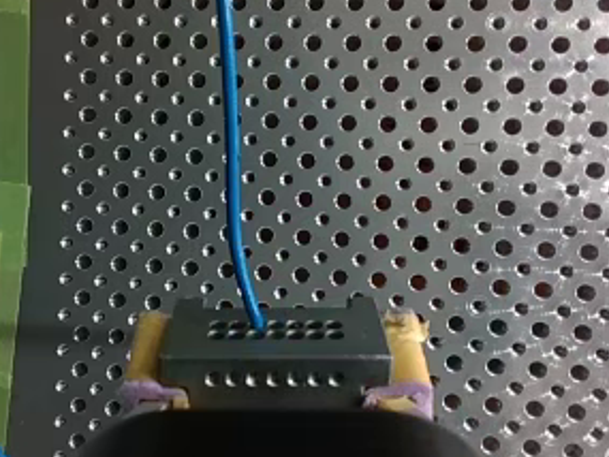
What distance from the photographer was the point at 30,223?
0.341m

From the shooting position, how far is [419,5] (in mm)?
322

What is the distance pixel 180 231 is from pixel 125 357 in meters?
0.074

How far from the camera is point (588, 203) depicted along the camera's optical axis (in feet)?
1.052

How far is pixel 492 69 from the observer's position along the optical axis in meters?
0.327

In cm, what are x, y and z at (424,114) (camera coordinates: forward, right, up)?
(32.4, 5.9, 5.7)

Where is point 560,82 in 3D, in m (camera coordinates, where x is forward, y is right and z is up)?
(0.321, 0.124, 0.071)

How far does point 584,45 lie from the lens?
317 mm

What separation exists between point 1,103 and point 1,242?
75 mm

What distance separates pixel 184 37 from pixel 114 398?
0.636 ft

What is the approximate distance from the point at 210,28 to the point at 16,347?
0.200 meters

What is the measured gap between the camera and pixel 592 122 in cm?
32.0

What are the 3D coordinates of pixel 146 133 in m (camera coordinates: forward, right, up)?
(0.336, -0.083, 0.050)

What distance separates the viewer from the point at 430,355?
1.075 feet

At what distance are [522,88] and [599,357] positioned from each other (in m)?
0.137

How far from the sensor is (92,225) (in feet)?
1.123

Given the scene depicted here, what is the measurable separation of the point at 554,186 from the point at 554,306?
0.191 ft

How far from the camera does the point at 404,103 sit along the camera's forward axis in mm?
329
